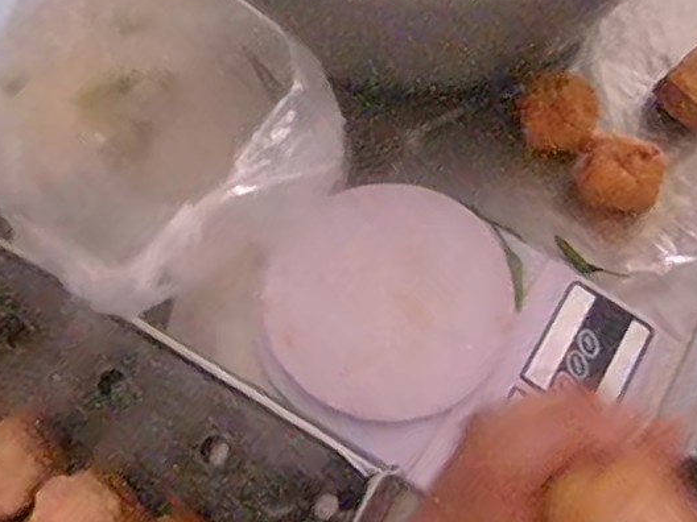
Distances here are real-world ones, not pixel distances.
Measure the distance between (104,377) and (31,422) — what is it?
0.149 ft

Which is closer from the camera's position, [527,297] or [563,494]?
[563,494]

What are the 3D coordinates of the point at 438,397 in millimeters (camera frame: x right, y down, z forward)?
(49, 73, 391)

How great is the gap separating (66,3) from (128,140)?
0.09 meters

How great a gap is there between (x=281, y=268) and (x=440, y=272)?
8.8 cm

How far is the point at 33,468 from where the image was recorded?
1.217 feet

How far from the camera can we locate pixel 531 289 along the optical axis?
41.4 centimetres

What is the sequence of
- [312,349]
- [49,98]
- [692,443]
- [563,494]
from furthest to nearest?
[692,443]
[49,98]
[312,349]
[563,494]

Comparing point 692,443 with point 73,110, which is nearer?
point 73,110

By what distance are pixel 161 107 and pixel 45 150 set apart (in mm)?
85

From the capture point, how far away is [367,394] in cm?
39.4

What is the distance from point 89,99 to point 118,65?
0.03 meters

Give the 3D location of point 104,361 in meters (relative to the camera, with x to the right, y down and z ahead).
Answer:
(-0.137, 0.057, 0.427)

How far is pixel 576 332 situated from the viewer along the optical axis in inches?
16.08

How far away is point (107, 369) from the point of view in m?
0.42

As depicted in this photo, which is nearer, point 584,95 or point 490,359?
point 490,359

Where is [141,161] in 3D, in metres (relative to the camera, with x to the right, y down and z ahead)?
(-0.132, -0.064, 0.483)

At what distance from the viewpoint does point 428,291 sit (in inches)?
16.01

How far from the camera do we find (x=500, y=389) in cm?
39.3

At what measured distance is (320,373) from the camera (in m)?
0.40

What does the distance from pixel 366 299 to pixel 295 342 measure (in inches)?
1.76

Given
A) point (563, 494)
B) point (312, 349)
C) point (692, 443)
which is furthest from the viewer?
point (692, 443)

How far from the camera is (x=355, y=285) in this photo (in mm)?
404
